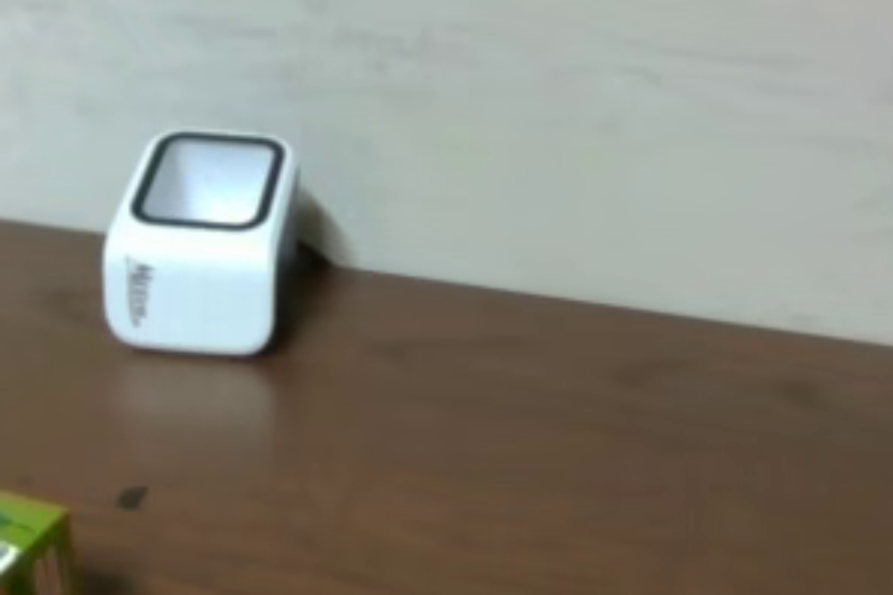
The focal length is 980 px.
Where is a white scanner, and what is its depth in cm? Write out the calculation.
Location: (199, 247)
Edges: (108, 234), (291, 249)
Span in the image = √((291 − 108)² + (249 − 234)²) = 184 px
Real span ≈ 9.1 cm
Depth = focal length × real span / span in the image = 980 × 9.1 / 184 = 48.5 cm
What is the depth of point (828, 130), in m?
0.54
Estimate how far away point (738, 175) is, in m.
0.56
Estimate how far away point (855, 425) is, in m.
0.50
